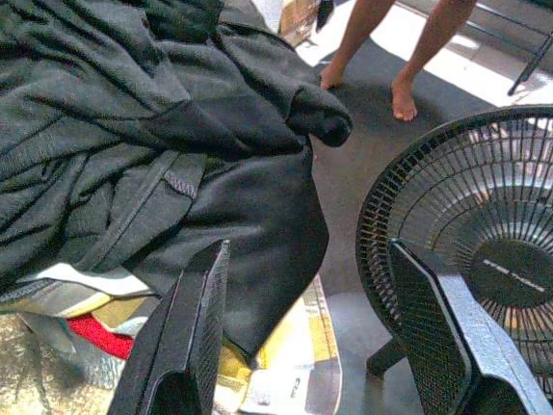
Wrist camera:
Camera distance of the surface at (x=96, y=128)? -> It's roughly 199 millimetres from the lens.
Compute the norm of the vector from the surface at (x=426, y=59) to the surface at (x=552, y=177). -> Somewhere around 939 millimetres.
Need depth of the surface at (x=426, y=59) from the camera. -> Around 1162 millimetres.
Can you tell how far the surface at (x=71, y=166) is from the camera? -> I'd estimate 192 millimetres.
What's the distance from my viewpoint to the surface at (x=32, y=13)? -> Somewhere near 200 millimetres.
